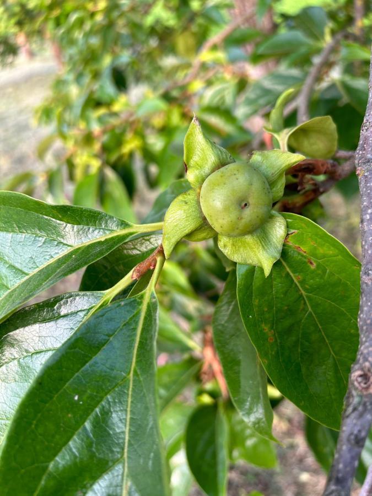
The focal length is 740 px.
The breadth of the green fruit at 236,199 is about 2.5 centimetres.
The depth at the green sepal at 201,155 is 25.9 centimetres.
The green sepal at 201,155 is approximately 1.5 centimetres in width.
As the crow flies, the green leaf at 305,318 to the green sepal at 201,155 is 6.8 centimetres.
